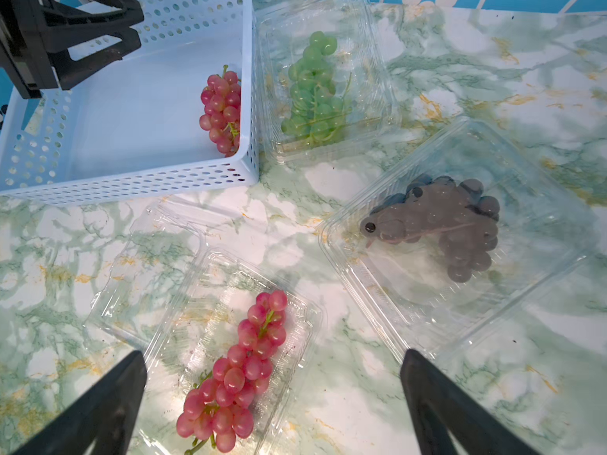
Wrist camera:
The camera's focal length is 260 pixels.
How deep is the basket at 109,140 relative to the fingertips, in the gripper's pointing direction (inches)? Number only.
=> 13.4
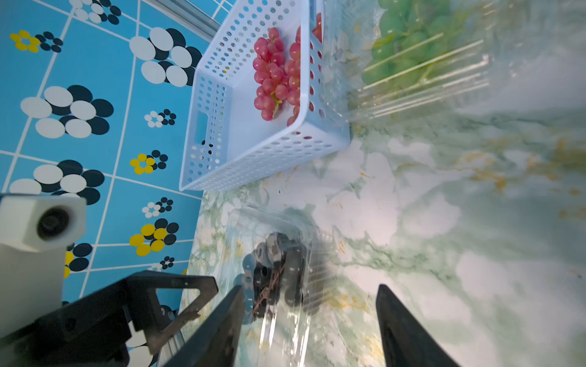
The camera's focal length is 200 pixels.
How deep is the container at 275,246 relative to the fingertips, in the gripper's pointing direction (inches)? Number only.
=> 4.2
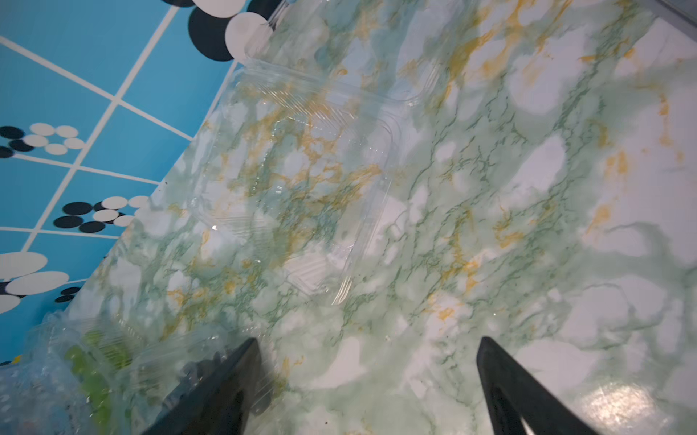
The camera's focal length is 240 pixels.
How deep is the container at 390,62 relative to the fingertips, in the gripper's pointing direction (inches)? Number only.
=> 7.3
